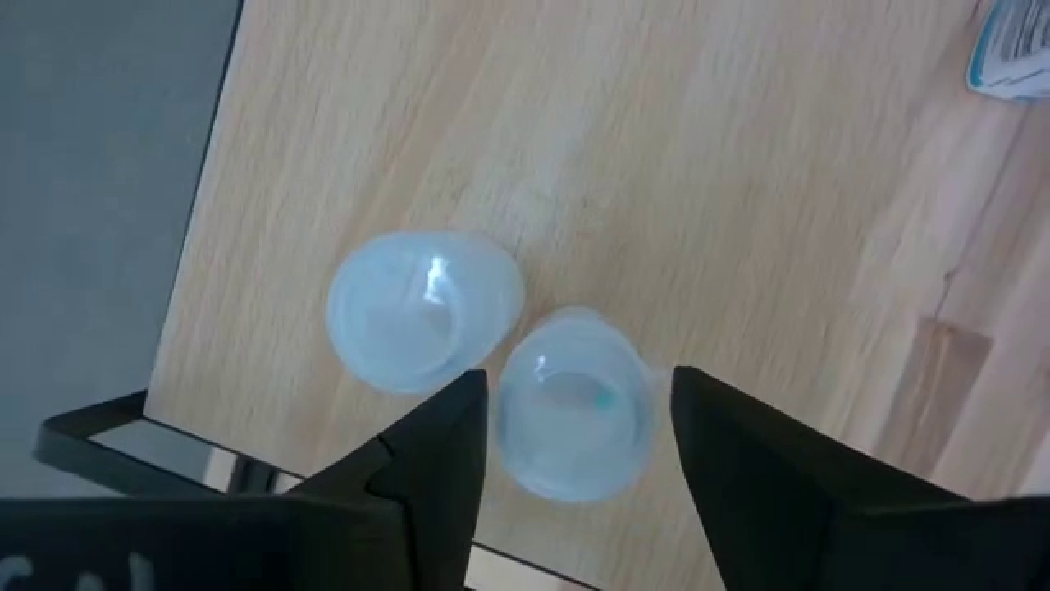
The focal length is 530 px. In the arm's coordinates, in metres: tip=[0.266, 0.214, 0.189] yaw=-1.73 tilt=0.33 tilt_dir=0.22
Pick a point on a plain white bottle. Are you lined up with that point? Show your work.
Plain white bottle: at (575, 427)
Where the gripper would land: (578, 394)
Error right in the image: about 0.000 m
Error up in the image: about -0.004 m
Image right, in the arm's axes = (cos(yaw), sin(yaw)) = (cos(-1.73), sin(-1.73)) = (-0.159, -0.987)
Image up, in the arm's axes = (-sin(yaw), cos(yaw)) = (0.987, -0.159)
Move = error right * image right + error up * image up = 0.000 * (-0.159, -0.987) + (-0.004) * (0.987, -0.159) = (-0.004, 0.001) m
Goal = tip + move = (0.266, 0.214) + (-0.004, 0.001) = (0.262, 0.215) m
Distance to move = sqrt((-0.004)^2 + 0.001^2) = 0.004 m
Lined up (within 0.02 m)? 0.004 < 0.02, so yes
